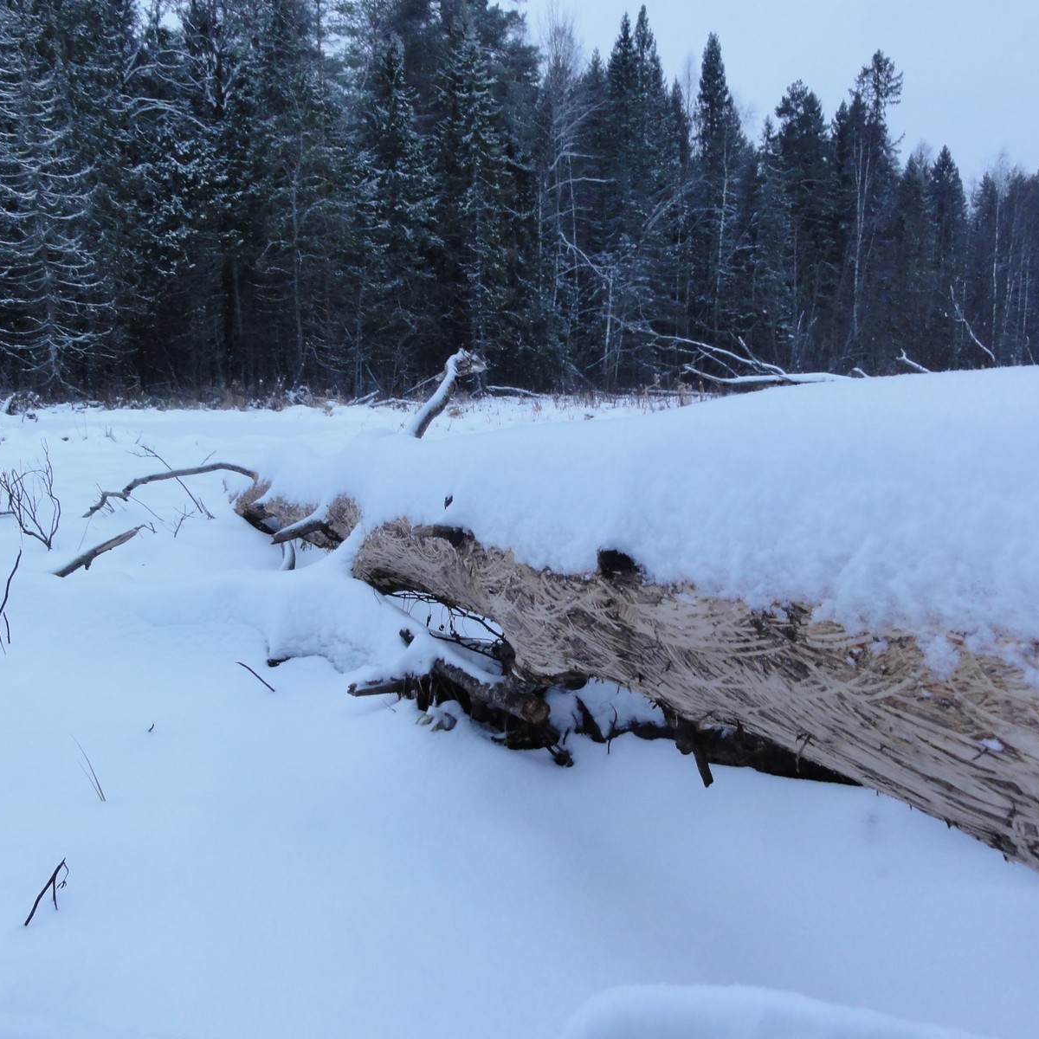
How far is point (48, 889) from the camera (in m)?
1.323
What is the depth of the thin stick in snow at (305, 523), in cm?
302.0
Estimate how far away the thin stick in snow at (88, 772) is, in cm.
170.1
